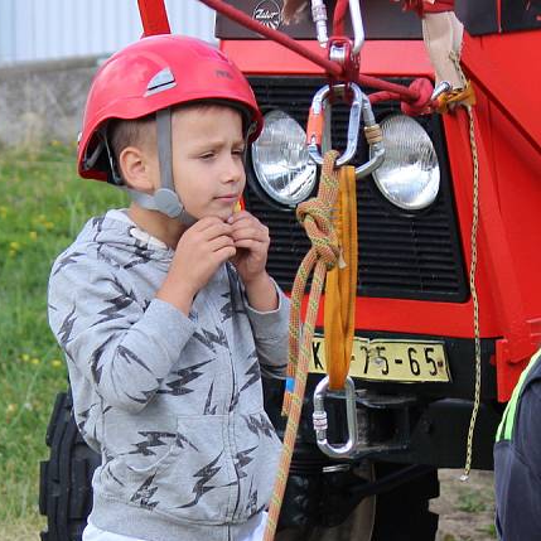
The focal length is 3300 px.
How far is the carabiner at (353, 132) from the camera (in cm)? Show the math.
Edge pixels: (356, 83), (356, 177)
Physical span ≈ 14.1 cm
Apparent span = 177 - 83 = 94 px
Distance = focal length * physical span / apparent span = 3300 * 14.1 / 94 = 495.0 cm
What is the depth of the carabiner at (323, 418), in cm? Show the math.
Edge pixels: (326, 375), (326, 456)
Physical span ≈ 13.6 cm
Apparent span = 456 - 375 = 81 px
Distance = focal length * physical span / apparent span = 3300 * 13.6 / 81 = 554.1 cm
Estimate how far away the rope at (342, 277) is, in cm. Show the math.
Edge pixels: (348, 166), (334, 390)
Physical span ≈ 35.1 cm
Apparent span = sqrt((348 - 334)^2 + (390 - 166)^2) = 224 px
Distance = focal length * physical span / apparent span = 3300 * 35.1 / 224 = 517.1 cm
